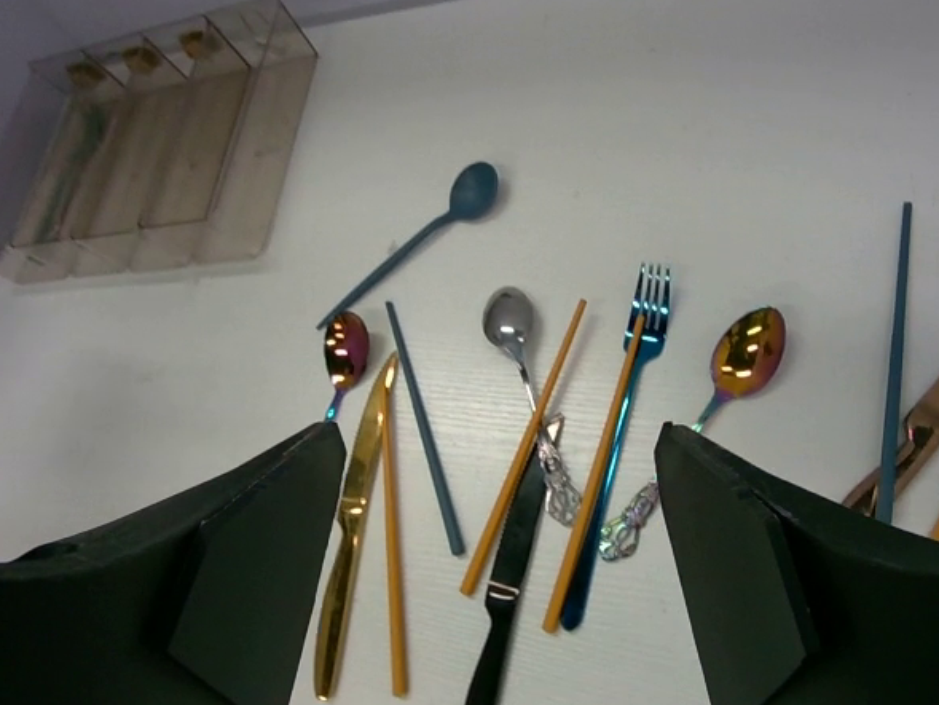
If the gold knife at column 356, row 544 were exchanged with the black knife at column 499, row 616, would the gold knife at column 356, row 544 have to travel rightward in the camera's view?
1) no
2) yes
2) yes
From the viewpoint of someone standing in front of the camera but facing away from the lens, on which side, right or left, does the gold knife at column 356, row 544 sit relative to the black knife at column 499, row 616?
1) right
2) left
2) left
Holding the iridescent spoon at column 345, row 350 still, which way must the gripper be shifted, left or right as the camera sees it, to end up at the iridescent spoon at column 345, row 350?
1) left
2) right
1) left
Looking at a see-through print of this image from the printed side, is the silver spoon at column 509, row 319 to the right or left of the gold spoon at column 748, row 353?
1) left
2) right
1) left
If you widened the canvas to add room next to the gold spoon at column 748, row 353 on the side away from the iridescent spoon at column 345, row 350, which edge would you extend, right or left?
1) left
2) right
2) right
